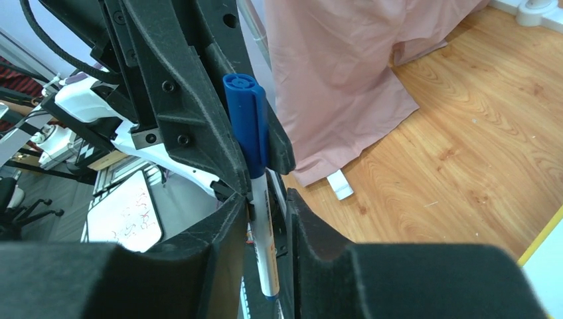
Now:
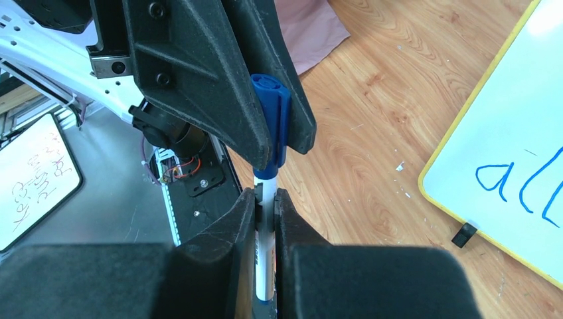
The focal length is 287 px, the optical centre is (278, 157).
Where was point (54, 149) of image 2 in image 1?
[142, 203]
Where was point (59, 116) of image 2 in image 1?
[148, 173]
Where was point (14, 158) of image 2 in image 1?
[111, 208]
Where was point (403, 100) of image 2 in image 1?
[482, 178]
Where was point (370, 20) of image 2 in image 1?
[439, 92]
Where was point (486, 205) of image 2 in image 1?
out of view
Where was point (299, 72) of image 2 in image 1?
[367, 144]
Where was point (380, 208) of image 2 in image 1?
hidden
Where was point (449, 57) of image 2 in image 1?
[534, 133]
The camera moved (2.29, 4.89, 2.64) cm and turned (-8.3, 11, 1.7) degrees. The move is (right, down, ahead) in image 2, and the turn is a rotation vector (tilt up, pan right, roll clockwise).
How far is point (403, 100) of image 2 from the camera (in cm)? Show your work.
Same point in image 1: (482, 178)
Lens distortion: small
Without the rotation = (482, 178) rotated by (8.3, -11, -1.7) degrees = (408, 132)
Shift in y = 132 - 100 = 32 px
Pixels from centre = 132 - 157 = -25 px
Depth = (focal length * move down - pixels from centre * move ahead) / shift = (287 * 4.89 - (-25) * 2.64) / 32 = (1403.43 - (-66)) / 32 = 1469.43 / 32 = 45.9 cm
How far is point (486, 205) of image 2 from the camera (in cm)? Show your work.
Same point in image 1: out of view, so can't triangulate
Estimated depth ~ 30.6 cm
